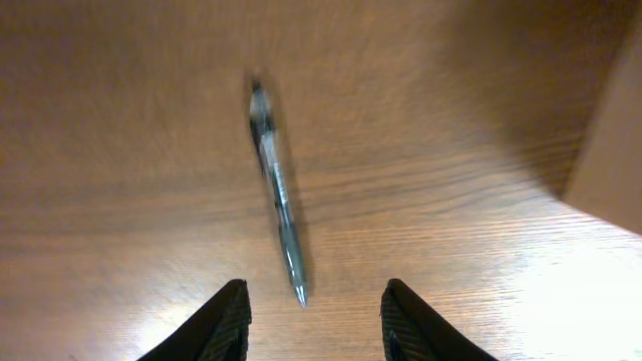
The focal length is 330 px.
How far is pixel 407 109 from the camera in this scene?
0.187 m

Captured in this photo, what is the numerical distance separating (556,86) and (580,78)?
1.3 centimetres

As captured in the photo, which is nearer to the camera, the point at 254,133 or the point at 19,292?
the point at 254,133

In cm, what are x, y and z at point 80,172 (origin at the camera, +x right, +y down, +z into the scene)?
(-15.6, -0.6, 20.9)

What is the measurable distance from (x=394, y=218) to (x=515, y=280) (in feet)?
0.281

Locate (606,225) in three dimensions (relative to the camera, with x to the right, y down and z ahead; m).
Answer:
(0.169, 0.026, 0.191)

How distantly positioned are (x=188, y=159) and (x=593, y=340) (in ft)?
0.920

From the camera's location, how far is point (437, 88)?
0.183 meters

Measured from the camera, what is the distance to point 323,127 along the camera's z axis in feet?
0.630

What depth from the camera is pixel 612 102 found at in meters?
0.176

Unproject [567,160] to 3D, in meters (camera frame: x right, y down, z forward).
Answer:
(0.141, -0.012, 0.185)

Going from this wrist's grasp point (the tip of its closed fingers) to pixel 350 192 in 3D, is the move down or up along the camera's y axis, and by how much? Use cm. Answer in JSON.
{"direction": "up", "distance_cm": 2.7}

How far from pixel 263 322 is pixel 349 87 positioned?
0.163 meters

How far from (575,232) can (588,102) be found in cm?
7.5

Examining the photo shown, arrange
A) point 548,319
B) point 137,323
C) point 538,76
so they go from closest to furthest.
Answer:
point 538,76 < point 548,319 < point 137,323

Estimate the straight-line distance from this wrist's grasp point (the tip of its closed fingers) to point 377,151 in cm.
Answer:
11.5

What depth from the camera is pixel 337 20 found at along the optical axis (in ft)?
0.591

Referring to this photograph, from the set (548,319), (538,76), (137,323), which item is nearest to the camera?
(538,76)

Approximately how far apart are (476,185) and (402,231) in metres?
0.051

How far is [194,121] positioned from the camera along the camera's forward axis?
7.76 inches

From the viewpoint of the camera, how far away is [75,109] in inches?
7.92

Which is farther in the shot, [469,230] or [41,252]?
[41,252]

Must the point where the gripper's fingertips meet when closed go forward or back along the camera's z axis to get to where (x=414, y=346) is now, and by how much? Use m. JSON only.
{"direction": "back", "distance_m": 0.028}

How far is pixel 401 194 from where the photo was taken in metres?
0.196

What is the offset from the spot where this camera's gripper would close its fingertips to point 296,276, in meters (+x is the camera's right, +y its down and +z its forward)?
(-0.015, 0.027, 0.113)

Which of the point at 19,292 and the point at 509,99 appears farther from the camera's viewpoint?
the point at 19,292

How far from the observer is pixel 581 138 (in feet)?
0.598
